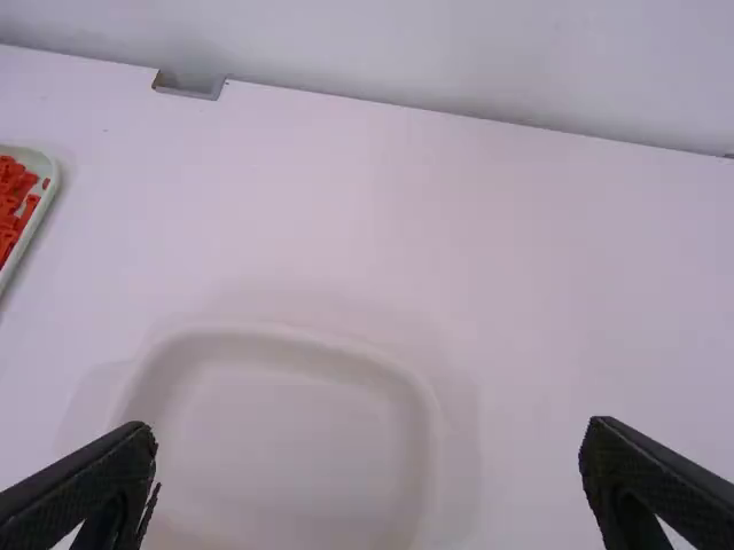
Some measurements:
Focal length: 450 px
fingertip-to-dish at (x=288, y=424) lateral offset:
5 centimeters to the left.
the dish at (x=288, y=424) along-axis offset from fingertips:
15 centimeters.
